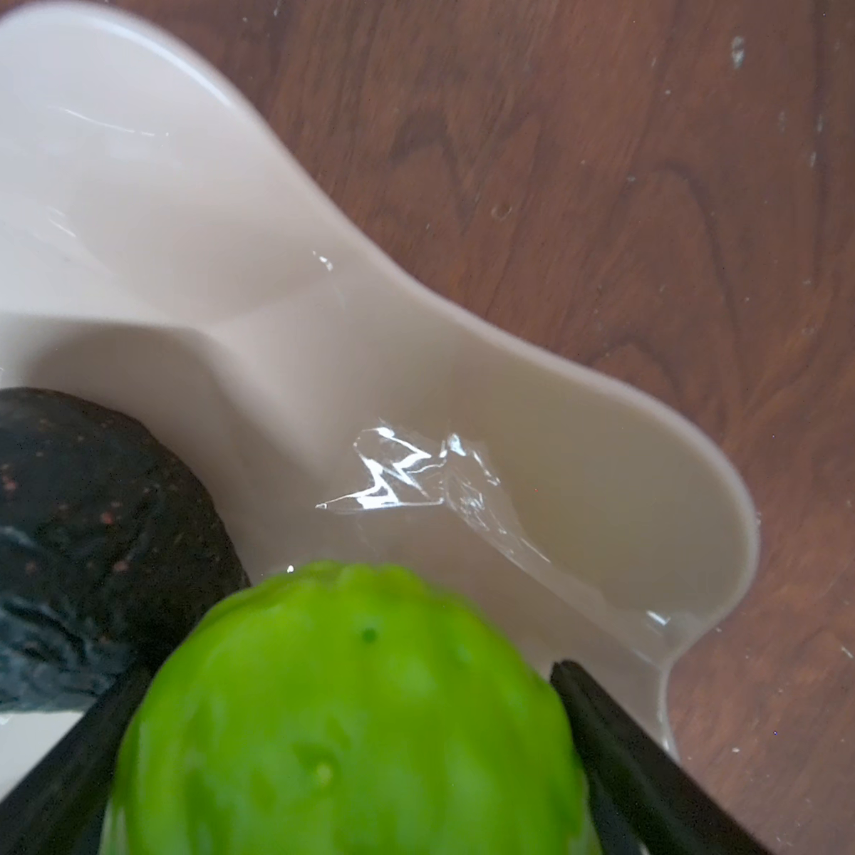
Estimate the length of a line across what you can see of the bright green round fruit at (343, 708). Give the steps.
Real size ≈ 6.5 cm
Opposite edges: (140, 708), (563, 708)
Size in the image = 563 - 140 = 423 px
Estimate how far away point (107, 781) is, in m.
0.068
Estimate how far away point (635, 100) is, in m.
0.114
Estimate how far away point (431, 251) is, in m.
0.124
